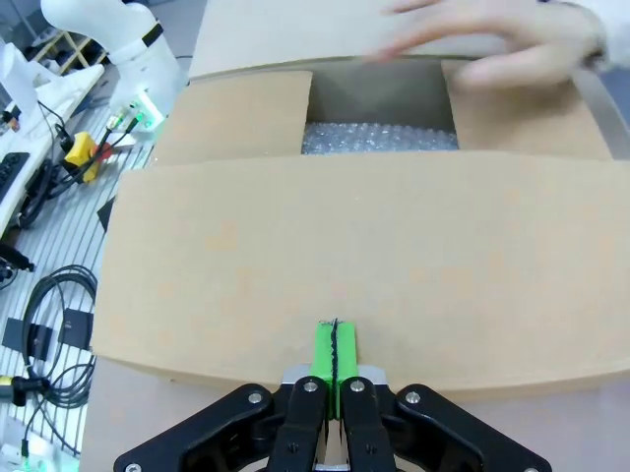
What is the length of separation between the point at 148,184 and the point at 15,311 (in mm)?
609

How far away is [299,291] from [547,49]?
21.5cm

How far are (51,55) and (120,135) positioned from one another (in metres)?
2.569

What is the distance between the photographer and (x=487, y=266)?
0.484 feet

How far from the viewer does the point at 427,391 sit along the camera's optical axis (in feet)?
0.322

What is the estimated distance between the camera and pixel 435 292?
0.488 feet

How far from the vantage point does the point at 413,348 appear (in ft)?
0.469

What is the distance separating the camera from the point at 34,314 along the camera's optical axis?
0.496 metres

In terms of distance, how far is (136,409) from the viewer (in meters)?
0.264

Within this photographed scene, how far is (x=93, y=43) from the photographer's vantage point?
7.748 ft

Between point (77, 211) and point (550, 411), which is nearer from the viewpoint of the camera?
point (550, 411)

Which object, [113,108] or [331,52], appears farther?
[113,108]

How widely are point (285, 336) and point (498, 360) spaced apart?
94 millimetres

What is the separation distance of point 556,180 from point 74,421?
628 millimetres

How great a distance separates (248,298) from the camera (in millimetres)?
163

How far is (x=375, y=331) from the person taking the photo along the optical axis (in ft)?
0.485

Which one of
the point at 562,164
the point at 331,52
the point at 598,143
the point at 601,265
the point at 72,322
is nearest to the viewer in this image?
the point at 601,265

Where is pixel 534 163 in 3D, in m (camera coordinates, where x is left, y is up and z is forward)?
(-0.113, 0.042, 0.159)

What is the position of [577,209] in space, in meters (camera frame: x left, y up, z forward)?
(-0.132, 0.017, 0.147)

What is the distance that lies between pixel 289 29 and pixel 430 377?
0.958 feet

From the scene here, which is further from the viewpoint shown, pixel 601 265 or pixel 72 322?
pixel 72 322

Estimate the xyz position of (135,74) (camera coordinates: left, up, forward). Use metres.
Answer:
(0.336, 0.316, 0.553)

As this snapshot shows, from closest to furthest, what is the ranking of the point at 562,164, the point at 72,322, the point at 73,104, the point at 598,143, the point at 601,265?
the point at 601,265
the point at 562,164
the point at 598,143
the point at 72,322
the point at 73,104
